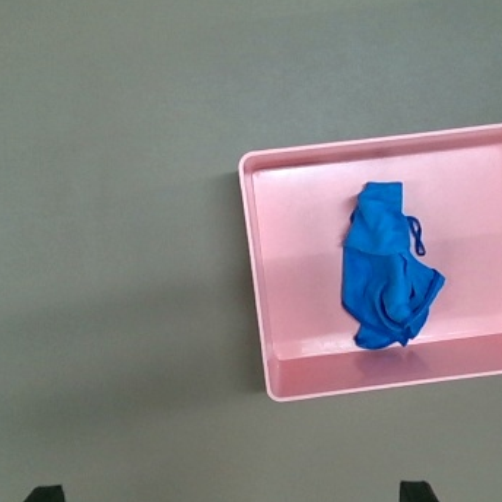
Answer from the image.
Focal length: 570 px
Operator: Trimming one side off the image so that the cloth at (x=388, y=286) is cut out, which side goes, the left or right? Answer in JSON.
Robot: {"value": "right"}
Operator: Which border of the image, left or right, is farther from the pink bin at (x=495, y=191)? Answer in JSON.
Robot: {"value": "left"}
